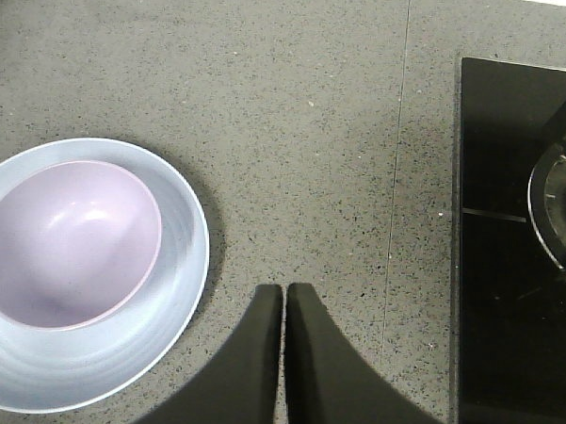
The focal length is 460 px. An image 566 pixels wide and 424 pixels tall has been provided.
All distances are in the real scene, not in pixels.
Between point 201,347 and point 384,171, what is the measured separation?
22.8cm

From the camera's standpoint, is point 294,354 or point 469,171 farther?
point 469,171

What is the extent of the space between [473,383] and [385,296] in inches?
3.50

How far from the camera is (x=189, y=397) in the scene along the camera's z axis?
70mm

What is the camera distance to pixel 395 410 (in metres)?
0.07

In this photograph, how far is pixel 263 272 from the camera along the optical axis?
0.40 meters

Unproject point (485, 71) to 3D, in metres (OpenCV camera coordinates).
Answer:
(0.216, -0.151, 0.498)

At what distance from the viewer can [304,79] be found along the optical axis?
19.38 inches

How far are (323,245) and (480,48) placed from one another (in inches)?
11.80

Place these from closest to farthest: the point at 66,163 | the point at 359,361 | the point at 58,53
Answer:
the point at 359,361 < the point at 66,163 < the point at 58,53

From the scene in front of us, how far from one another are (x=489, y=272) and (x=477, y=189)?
80mm

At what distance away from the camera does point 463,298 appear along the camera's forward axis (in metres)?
0.39

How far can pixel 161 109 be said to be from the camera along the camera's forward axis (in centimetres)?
47.0

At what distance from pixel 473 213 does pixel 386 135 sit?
111mm

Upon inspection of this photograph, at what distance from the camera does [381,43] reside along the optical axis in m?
0.52

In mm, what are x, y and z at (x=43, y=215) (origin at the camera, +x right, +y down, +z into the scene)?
(-199, 3, 395)

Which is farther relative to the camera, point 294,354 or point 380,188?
point 380,188

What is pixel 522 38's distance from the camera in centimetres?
52.5

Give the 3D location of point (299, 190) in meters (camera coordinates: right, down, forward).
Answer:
(0.016, -0.020, 0.433)

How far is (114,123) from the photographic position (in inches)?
18.12

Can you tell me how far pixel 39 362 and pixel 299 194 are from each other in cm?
24.7

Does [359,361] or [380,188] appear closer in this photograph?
[359,361]

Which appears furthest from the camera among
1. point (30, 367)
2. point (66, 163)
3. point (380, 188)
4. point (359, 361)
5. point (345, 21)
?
point (345, 21)
